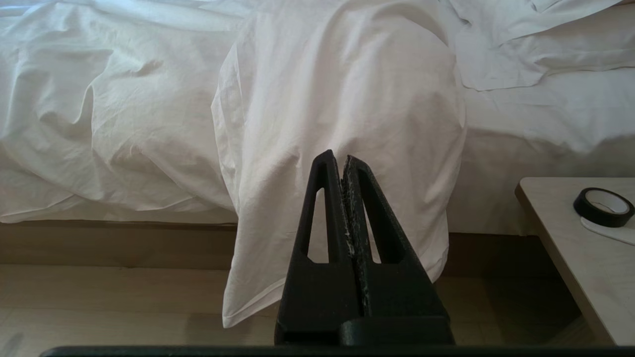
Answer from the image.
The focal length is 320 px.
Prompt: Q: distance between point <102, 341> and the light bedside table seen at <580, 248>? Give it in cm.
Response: Roughly 100.0 centimeters.

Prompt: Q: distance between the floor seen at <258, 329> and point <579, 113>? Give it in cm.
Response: Roughly 80.0 centimeters.

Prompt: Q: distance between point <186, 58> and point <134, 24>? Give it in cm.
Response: Roughly 14.6 centimeters.

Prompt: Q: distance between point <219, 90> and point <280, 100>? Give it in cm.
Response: Roughly 11.5 centimeters.

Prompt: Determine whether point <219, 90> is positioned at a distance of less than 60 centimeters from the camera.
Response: Yes.

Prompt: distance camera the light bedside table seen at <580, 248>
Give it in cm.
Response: Roughly 39.2 centimeters.

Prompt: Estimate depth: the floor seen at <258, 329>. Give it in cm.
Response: Roughly 81.6 centimeters.

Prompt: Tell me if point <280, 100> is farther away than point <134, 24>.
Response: No.

